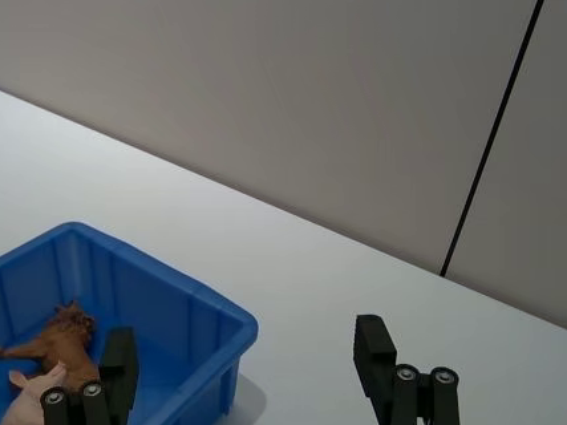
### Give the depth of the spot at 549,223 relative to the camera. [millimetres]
Approx. 448 mm

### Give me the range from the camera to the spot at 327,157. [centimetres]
Approx. 52.9 cm

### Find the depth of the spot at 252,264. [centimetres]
Approx. 49.2 cm

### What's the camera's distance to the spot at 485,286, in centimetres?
Approx. 50.1 cm

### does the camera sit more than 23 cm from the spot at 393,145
Yes

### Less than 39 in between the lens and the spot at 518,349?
Yes

